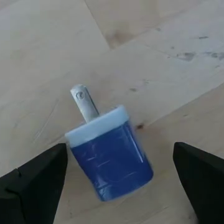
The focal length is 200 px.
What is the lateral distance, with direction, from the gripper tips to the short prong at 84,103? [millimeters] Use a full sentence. The left/right displacement of the short prong at 84,103 relative to the tool tip is 18 millimeters to the left.
